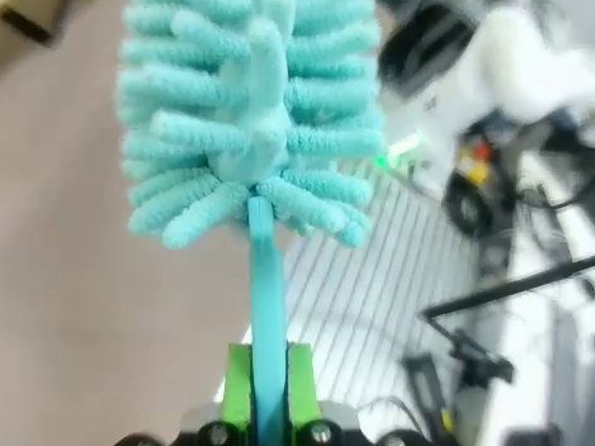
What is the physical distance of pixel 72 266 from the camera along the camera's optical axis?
443mm

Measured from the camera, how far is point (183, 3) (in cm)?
11.3

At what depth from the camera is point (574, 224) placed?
1151 mm

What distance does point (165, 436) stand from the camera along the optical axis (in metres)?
0.431

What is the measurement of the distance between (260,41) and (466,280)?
0.970m

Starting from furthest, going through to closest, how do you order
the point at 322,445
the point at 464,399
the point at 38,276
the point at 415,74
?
the point at 415,74 → the point at 464,399 → the point at 38,276 → the point at 322,445

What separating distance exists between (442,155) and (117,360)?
2.500ft

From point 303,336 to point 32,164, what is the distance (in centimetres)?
47.9

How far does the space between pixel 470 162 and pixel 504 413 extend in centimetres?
56.2

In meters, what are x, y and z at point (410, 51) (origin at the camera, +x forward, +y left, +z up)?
(2.376, -0.629, 0.950)

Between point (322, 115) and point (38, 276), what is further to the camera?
point (38, 276)

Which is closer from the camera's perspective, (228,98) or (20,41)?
(228,98)

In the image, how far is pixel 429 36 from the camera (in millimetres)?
2336

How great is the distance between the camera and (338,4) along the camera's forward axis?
0.405 ft

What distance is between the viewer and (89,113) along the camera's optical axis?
51.2cm

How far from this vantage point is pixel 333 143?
0.132m

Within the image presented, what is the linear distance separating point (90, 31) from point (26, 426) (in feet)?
1.653

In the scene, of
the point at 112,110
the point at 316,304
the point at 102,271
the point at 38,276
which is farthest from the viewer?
the point at 316,304

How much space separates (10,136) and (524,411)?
989 millimetres

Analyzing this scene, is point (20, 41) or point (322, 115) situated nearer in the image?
point (322, 115)

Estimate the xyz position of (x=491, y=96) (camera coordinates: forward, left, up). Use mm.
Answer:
(800, -368, 242)

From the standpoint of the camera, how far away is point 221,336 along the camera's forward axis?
0.505 meters

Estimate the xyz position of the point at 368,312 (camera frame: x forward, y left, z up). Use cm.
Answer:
(80.7, -12.8, -15.8)
